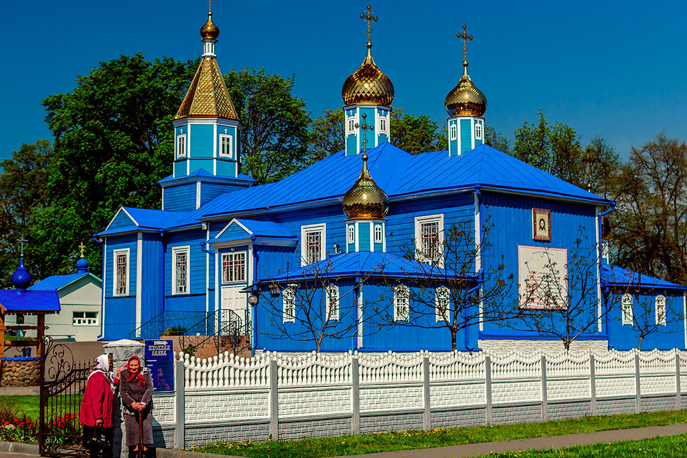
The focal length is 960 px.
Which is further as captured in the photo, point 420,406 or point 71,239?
point 71,239

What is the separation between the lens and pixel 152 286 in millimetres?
37680

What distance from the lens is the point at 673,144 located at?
46.7m

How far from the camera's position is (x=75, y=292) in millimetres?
45106

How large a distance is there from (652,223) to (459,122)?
1794 centimetres

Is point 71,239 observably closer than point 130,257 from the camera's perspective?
No

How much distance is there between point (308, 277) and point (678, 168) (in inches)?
1020

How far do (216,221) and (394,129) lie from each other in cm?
2225

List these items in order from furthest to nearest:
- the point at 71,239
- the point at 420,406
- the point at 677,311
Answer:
1. the point at 71,239
2. the point at 677,311
3. the point at 420,406

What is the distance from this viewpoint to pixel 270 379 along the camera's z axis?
1501cm

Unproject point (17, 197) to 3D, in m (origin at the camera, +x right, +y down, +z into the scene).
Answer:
(-21.37, -2.05, 62.84)

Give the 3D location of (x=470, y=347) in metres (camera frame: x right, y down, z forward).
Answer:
(3.59, 3.34, 27.14)

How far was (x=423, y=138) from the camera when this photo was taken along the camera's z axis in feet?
186

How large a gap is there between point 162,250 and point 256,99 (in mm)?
17321

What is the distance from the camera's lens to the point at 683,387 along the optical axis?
73.4 feet

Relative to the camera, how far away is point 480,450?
13.7 metres

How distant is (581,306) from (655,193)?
63.5ft

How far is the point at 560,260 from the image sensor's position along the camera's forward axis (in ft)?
96.9

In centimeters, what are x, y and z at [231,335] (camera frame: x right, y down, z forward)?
(-359, 341, 3069)

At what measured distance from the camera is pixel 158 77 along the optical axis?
49.4m

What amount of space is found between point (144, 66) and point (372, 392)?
120 feet

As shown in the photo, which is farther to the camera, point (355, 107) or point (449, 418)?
point (355, 107)

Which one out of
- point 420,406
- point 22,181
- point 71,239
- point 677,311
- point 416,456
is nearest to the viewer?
point 416,456
